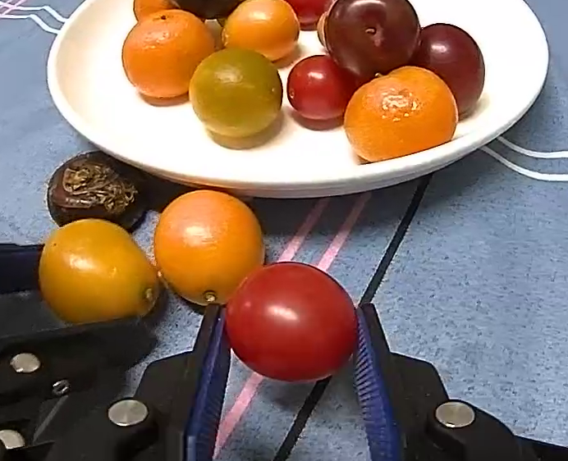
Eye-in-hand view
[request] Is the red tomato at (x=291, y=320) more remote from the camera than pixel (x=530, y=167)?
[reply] nope
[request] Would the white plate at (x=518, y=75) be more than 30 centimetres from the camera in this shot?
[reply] nope
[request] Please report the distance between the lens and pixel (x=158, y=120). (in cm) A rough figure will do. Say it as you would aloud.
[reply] twenty-three centimetres
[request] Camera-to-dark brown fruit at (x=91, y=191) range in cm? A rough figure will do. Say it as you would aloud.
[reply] nineteen centimetres
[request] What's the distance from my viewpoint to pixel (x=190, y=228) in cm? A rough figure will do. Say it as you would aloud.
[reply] sixteen centimetres
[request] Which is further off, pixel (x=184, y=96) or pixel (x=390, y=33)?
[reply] pixel (x=184, y=96)
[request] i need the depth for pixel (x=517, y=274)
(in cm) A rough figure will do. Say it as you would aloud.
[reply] seventeen centimetres
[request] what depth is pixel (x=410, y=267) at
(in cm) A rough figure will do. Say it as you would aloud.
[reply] eighteen centimetres
